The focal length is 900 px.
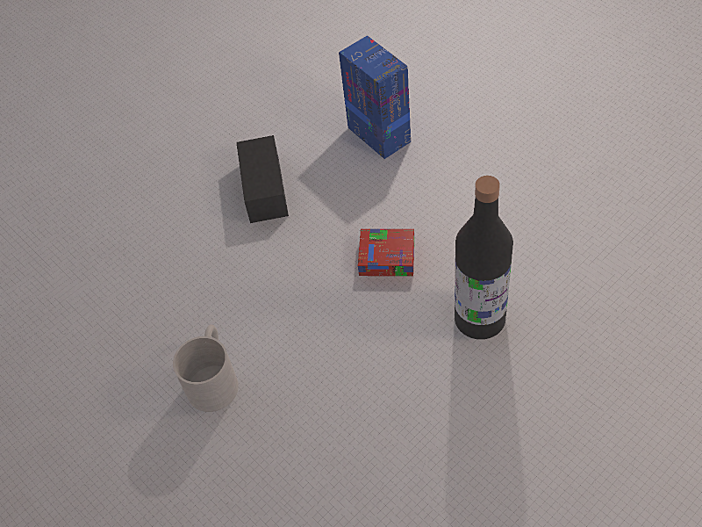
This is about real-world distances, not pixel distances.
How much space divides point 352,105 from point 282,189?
0.661 feet

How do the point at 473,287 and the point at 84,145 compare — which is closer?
the point at 473,287

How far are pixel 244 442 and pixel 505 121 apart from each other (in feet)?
2.38

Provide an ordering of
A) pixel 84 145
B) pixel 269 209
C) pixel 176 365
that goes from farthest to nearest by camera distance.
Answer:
pixel 84 145 → pixel 269 209 → pixel 176 365

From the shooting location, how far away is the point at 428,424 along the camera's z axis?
1.25 metres

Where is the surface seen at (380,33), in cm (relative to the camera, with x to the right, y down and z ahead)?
(5.7, -44.4, 174.1)

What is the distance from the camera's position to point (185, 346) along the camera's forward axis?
126.4cm

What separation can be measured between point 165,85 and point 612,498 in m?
1.09

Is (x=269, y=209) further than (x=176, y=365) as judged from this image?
Yes

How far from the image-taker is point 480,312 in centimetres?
126.2

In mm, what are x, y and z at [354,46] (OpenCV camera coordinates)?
(6, -353, 1463)

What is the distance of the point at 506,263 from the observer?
1.19 metres

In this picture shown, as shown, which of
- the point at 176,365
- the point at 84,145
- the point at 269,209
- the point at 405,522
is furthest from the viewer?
the point at 84,145

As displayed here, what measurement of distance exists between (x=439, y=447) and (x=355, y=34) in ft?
2.87

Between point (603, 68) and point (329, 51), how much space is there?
51.0 cm

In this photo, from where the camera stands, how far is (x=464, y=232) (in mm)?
1172

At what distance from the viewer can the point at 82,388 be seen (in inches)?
52.31

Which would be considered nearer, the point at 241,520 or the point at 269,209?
the point at 241,520

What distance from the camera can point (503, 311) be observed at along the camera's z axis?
1.28 metres

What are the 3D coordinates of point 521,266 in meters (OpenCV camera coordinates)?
(0.264, 0.005, 1.391)

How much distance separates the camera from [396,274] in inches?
54.94

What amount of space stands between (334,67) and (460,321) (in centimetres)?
62.5

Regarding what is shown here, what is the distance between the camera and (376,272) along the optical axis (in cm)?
139.5
